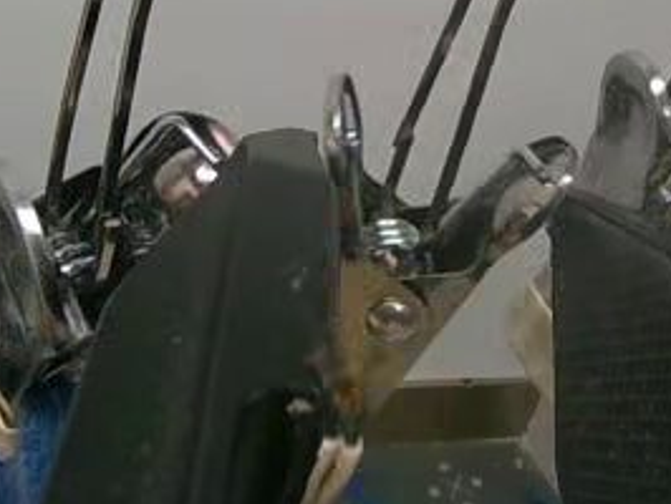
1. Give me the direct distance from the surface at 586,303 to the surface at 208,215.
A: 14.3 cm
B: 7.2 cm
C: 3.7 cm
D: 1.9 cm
C
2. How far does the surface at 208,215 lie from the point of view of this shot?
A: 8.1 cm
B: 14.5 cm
A
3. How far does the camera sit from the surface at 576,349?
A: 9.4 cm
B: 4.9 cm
A
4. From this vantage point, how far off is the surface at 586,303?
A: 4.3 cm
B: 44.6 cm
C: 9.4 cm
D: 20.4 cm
C
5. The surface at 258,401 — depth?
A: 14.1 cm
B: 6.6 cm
B
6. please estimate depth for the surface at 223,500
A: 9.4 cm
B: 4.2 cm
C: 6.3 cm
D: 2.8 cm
C
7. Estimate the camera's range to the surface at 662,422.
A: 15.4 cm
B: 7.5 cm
B
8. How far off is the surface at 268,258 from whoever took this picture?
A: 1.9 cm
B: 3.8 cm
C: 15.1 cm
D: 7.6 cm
D
